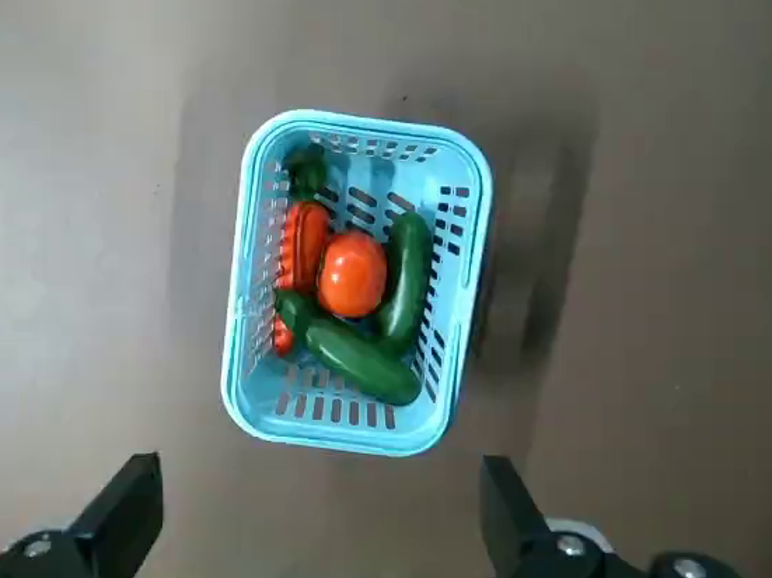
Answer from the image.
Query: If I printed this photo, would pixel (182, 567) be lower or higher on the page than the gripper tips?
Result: lower
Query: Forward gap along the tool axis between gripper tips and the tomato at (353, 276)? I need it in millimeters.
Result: 362
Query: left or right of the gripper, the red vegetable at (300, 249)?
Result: left
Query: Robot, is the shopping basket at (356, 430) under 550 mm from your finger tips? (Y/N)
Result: Y
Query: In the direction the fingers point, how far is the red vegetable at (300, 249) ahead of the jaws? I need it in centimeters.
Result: 39.5
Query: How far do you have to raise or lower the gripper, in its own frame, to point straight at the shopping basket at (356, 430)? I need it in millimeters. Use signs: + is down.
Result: 119
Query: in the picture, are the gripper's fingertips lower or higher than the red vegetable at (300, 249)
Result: lower
